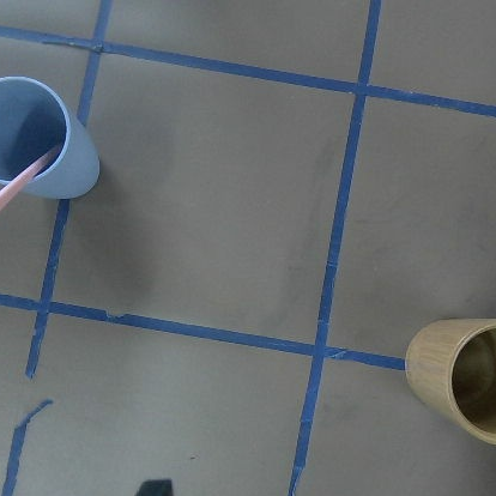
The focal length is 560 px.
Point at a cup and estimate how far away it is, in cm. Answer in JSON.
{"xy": [494, 376], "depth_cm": 47.1}
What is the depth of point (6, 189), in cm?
34.4
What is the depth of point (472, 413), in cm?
44.8
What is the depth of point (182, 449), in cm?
48.4
